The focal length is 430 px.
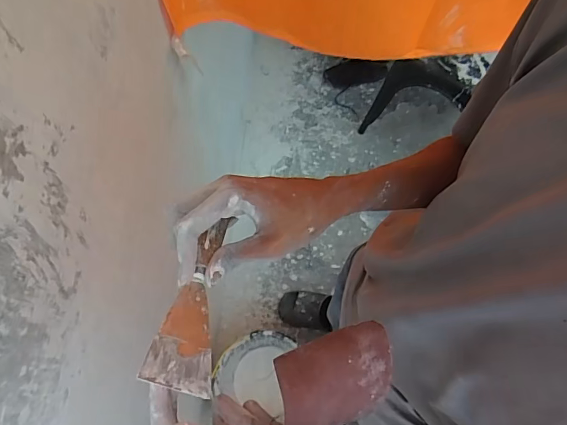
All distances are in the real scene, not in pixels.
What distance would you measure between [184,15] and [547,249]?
0.707m

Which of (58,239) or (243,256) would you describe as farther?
(58,239)

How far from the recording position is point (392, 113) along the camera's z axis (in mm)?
1832

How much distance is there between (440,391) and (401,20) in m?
0.611

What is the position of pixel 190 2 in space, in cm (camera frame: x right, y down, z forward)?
(-15.6, -35.3, 73.2)

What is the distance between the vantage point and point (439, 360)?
1.148ft

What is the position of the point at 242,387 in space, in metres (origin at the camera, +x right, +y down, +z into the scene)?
(-0.127, 0.540, 1.322)

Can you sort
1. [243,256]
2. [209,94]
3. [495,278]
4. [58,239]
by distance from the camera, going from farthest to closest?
[209,94], [58,239], [243,256], [495,278]

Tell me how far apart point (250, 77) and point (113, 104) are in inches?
52.29

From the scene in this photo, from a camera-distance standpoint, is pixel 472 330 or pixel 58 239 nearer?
pixel 472 330

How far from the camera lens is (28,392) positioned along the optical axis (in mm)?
396

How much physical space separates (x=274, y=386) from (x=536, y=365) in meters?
1.205

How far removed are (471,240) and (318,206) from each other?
11.9 cm

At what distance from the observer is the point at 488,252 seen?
0.279 m

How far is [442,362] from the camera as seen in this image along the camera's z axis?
13.57 inches

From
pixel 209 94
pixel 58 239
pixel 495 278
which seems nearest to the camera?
pixel 495 278

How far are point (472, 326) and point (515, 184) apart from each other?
101mm

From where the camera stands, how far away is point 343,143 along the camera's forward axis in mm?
1774

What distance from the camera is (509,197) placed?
272 mm

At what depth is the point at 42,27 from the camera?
0.384m

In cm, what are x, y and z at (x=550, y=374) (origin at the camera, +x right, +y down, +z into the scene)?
(15.1, 9.1, 23.7)

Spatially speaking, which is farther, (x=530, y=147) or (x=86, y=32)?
(x=86, y=32)

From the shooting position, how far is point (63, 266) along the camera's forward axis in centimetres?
44.5
